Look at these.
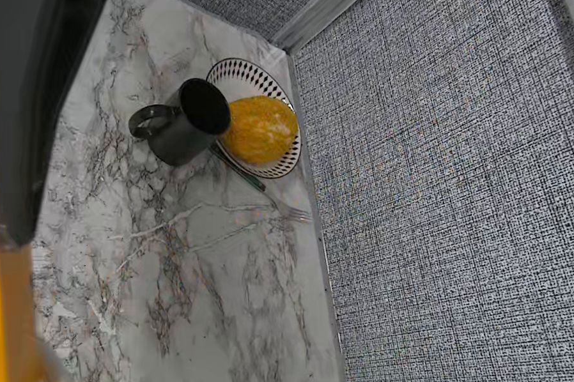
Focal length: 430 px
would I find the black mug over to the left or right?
Left
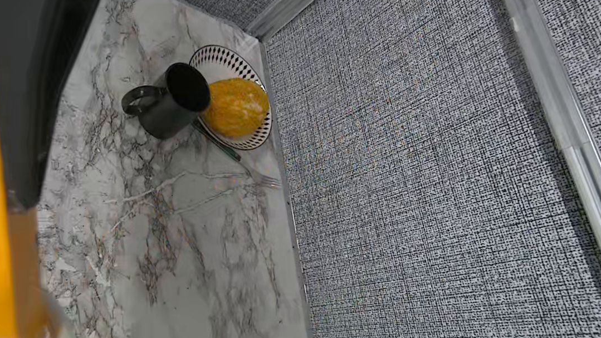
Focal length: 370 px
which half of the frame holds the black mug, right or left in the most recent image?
Left
